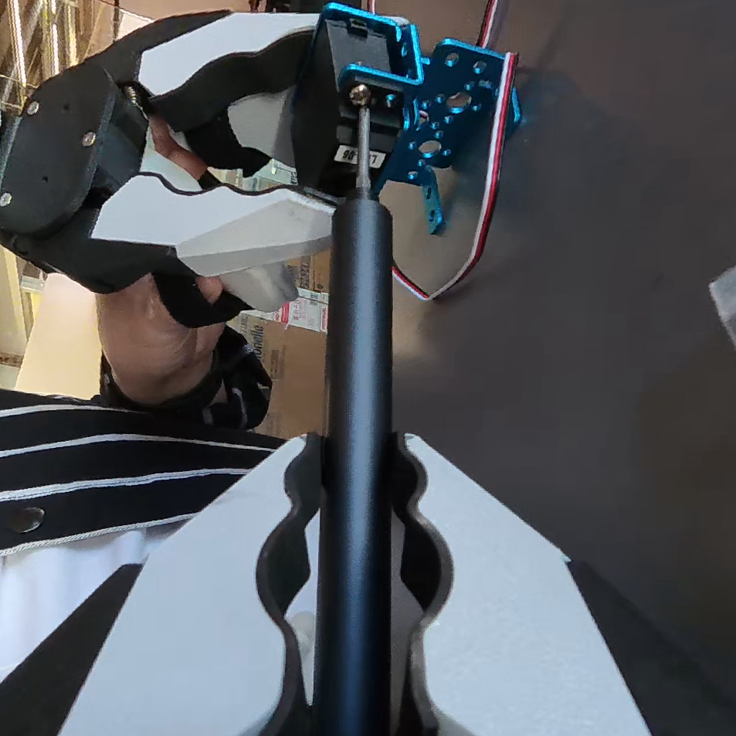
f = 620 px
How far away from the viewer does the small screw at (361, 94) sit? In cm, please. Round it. The depth is 19 centimetres.
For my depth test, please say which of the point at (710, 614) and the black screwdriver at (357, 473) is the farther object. The black screwdriver at (357, 473) is the farther one.
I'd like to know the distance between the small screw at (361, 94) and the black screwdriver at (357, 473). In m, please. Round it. Roughly 0.11 metres.
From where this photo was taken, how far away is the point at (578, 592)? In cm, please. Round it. It's 8 centimetres away.
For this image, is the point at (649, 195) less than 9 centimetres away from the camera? Nope.
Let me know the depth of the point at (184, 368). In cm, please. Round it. Approximately 31 centimetres.
